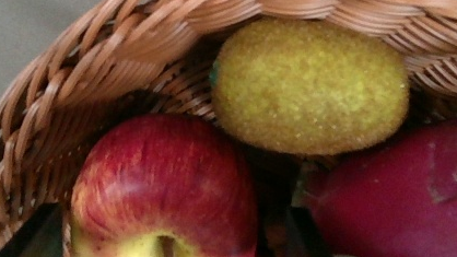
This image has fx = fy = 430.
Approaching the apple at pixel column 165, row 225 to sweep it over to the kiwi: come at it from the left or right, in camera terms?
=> left
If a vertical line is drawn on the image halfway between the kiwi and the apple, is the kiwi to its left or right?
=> right
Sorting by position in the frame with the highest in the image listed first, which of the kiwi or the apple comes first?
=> the kiwi
